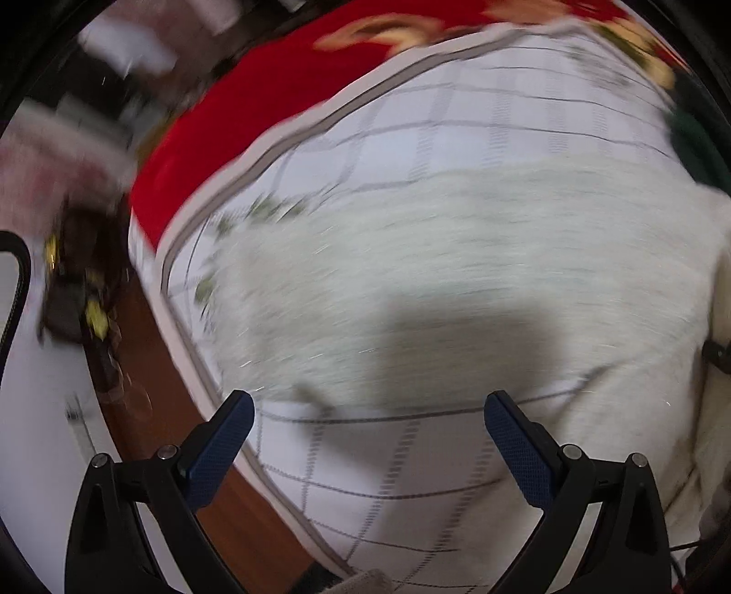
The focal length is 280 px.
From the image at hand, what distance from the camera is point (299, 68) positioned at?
0.868ft

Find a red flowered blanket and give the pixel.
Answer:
(256, 105)

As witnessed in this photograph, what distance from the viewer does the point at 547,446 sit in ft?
0.23

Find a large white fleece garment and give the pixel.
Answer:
[457, 255]

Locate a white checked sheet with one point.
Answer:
[457,100]
